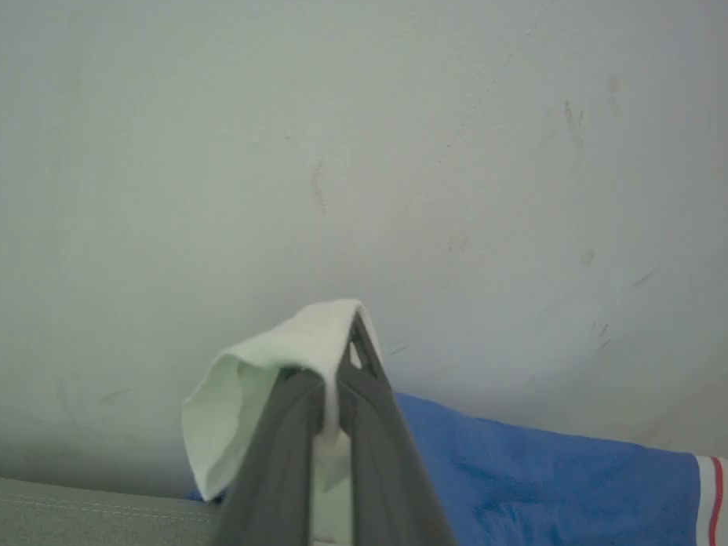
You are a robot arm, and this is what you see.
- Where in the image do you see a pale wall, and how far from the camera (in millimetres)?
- 315,149, 202 mm
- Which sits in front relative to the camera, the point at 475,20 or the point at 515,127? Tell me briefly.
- It's the point at 475,20.
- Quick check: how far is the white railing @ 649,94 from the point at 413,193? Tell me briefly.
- This photo doesn't show any white railing.
